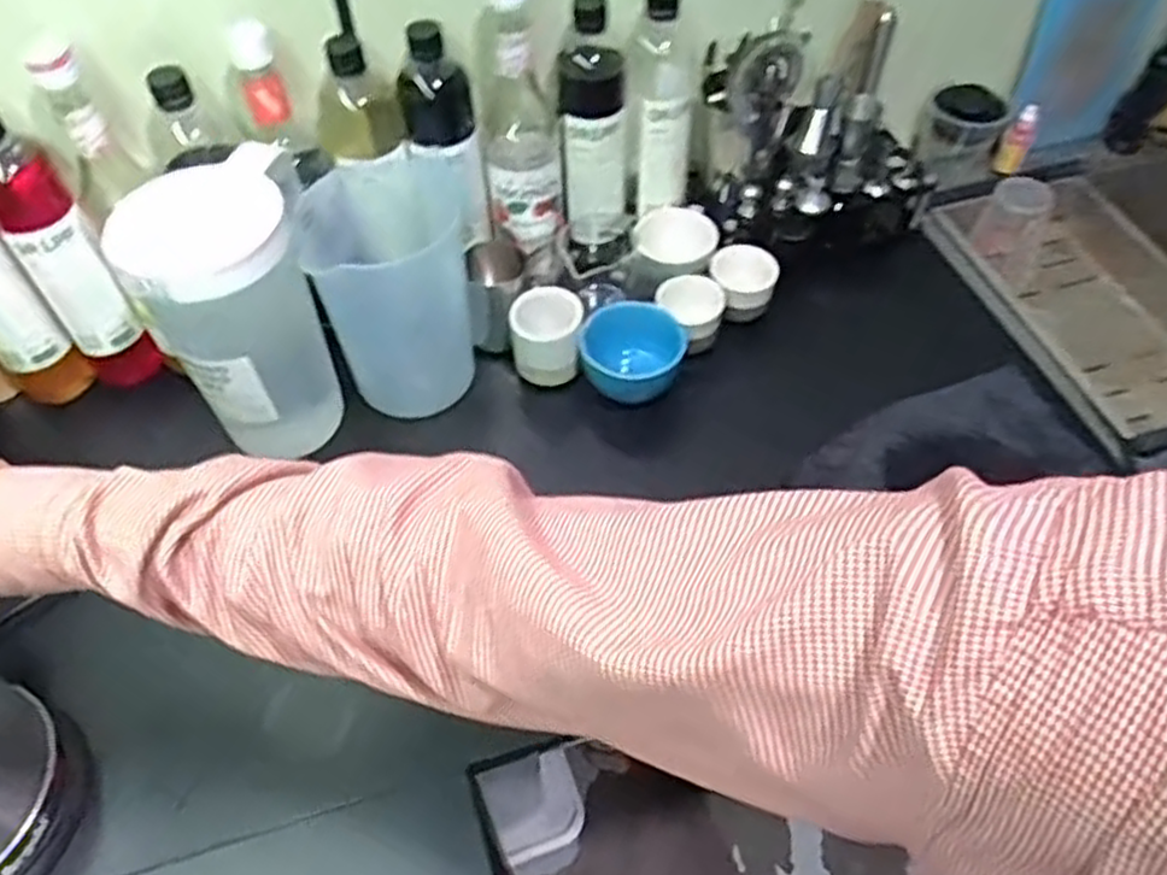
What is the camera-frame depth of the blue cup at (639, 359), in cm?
79.7
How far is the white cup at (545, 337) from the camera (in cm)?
80.5
